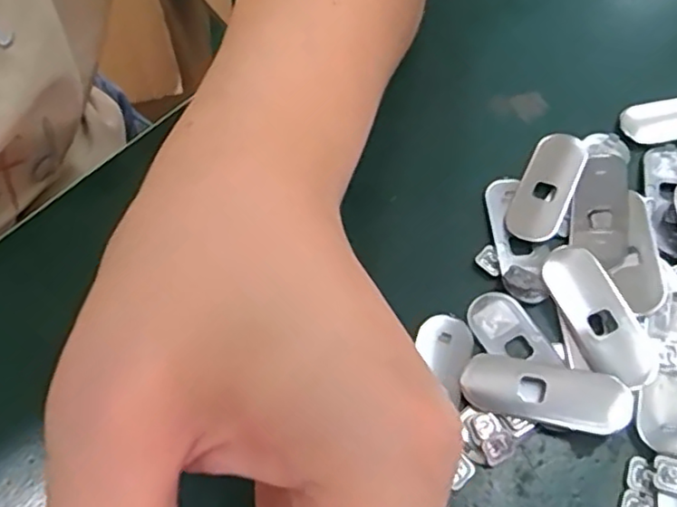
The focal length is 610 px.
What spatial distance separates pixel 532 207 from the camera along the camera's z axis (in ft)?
0.729

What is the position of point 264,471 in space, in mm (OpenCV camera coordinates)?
(-12, 34, 96)

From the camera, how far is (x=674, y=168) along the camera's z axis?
22.6 centimetres

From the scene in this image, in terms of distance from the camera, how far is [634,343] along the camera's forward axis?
191 mm

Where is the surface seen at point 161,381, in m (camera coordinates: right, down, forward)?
(-0.028, 0.020, 0.099)

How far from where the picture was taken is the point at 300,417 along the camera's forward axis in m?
0.093

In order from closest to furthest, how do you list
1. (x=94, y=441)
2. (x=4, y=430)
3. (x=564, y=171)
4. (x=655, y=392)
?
1. (x=94, y=441)
2. (x=655, y=392)
3. (x=564, y=171)
4. (x=4, y=430)

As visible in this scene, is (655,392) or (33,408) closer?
(655,392)

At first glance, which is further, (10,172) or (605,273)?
(10,172)

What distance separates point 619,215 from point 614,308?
1.49 inches

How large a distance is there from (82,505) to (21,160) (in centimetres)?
21.7

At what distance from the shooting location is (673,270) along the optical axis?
202 millimetres

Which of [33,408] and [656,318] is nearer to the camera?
[656,318]

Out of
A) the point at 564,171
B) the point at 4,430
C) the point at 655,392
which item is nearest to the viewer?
the point at 655,392

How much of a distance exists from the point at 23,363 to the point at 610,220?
253 millimetres

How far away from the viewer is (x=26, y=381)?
278 mm

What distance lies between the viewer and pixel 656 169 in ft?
0.743

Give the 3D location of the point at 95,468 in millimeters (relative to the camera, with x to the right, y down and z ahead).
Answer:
(-37, 33, 95)

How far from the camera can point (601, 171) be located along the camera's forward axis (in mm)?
226

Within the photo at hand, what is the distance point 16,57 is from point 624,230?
8.56 inches

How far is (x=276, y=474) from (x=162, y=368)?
0.025 meters

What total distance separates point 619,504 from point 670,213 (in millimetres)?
100

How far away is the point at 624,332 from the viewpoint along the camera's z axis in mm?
192
